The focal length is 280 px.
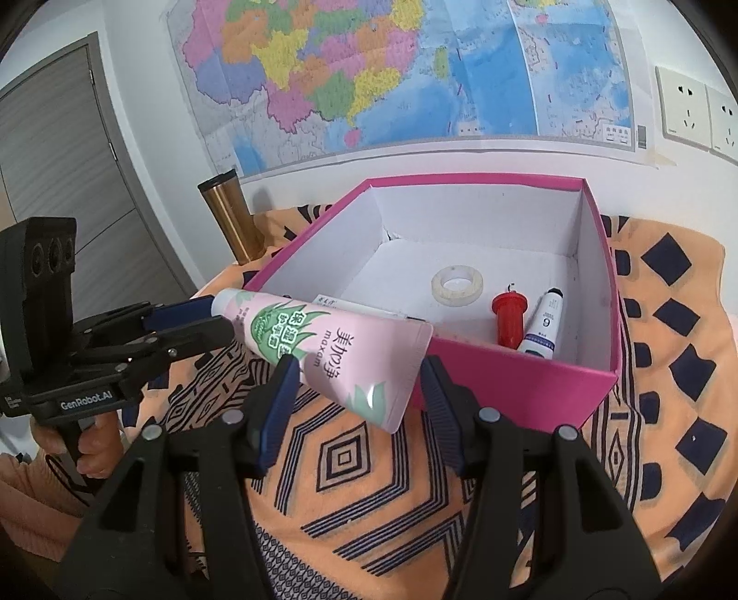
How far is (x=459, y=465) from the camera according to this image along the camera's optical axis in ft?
0.211

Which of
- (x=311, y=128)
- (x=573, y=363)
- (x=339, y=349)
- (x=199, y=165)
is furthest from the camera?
(x=199, y=165)

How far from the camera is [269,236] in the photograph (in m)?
0.620

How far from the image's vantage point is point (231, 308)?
17.0 cm

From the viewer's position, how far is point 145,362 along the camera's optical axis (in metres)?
0.107

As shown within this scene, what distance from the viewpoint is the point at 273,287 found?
0.915 feet

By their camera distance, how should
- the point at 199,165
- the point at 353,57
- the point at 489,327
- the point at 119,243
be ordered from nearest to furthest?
1. the point at 489,327
2. the point at 353,57
3. the point at 199,165
4. the point at 119,243

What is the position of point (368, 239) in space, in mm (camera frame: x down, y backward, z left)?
(-72, -400, -15)

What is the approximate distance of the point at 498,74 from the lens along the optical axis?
226 millimetres

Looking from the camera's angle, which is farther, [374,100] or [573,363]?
[374,100]

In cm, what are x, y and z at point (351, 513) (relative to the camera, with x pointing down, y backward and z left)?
(16.3, -16.0, 0.4)

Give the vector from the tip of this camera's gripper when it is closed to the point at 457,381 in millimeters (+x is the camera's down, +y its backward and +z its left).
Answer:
(19, -29, -59)

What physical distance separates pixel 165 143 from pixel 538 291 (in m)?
1.164

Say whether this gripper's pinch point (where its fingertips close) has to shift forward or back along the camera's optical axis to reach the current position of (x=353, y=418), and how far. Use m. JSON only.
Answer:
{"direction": "forward", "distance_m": 0.101}

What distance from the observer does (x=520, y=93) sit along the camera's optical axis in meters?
0.227

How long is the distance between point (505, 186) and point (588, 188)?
0.101 metres

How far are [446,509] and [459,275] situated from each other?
0.247 metres

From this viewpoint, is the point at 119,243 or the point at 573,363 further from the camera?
the point at 119,243

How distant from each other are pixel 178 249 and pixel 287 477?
142.9 centimetres

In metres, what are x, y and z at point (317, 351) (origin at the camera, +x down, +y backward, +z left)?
(0.029, -0.134, 0.019)

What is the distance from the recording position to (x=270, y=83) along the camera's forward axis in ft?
1.326

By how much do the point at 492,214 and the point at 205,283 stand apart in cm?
148.1

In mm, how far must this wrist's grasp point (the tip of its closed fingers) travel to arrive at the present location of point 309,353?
26

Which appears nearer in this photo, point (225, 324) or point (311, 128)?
point (225, 324)

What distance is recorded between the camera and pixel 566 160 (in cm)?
24.4

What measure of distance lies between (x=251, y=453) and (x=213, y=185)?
519 mm

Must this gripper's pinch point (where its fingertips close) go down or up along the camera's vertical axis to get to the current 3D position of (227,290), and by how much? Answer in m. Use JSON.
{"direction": "up", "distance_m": 0.036}
